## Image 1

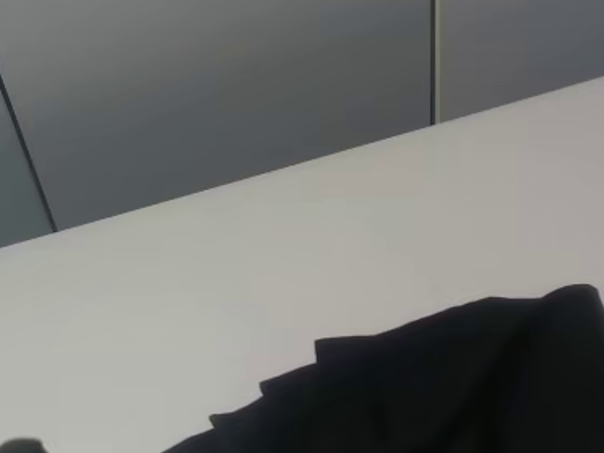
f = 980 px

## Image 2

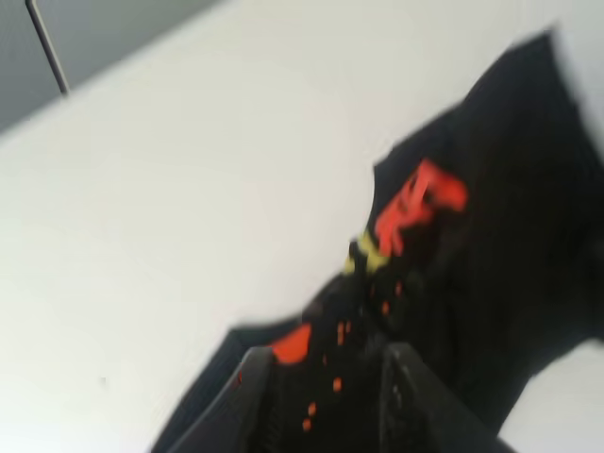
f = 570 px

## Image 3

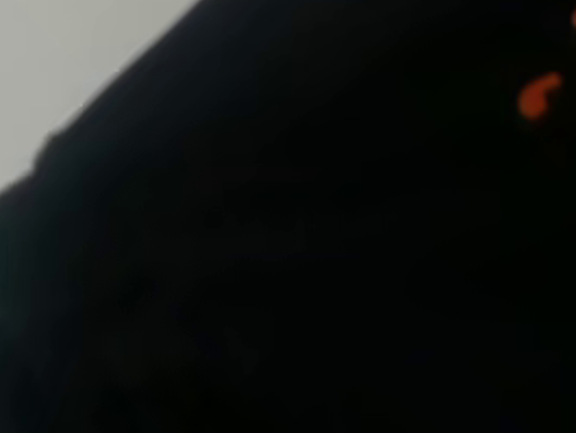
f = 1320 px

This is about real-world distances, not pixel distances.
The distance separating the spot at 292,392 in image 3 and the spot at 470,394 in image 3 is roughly 0.03 metres.
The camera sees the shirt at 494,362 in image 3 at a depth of 0.23 metres.
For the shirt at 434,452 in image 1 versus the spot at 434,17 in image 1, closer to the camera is the shirt at 434,452 in image 1.
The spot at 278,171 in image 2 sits 0.39 metres from the camera.
